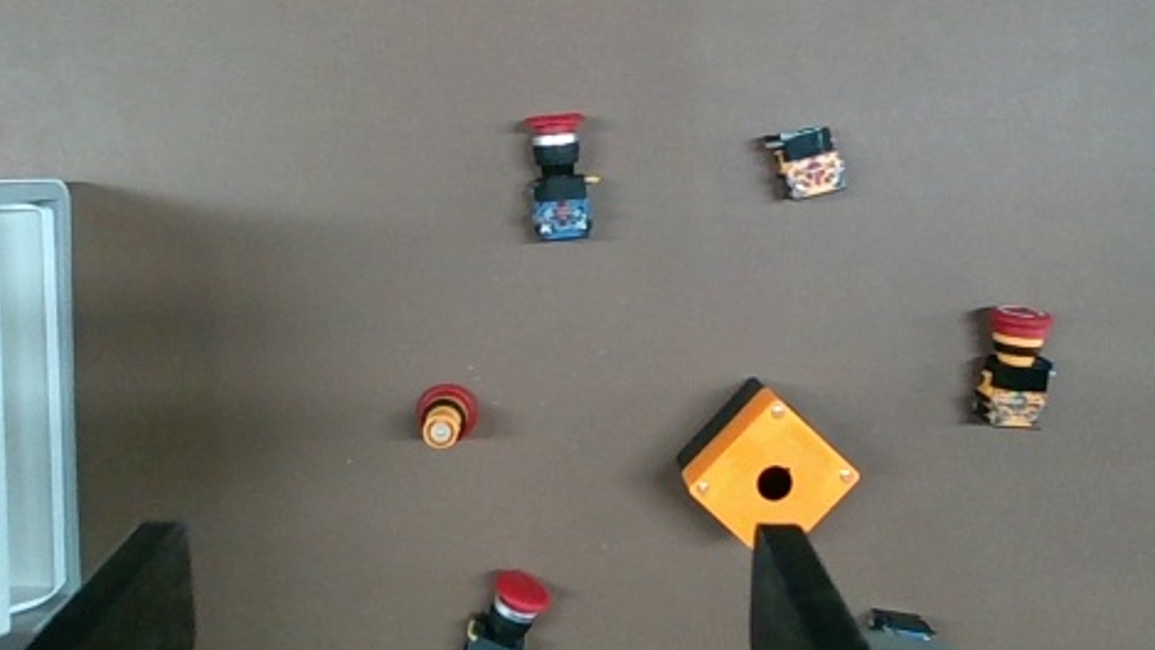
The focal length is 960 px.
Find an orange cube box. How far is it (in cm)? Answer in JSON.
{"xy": [759, 466], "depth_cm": 56.9}
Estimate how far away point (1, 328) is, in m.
0.550
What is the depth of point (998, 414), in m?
0.606
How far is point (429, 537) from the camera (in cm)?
63.3
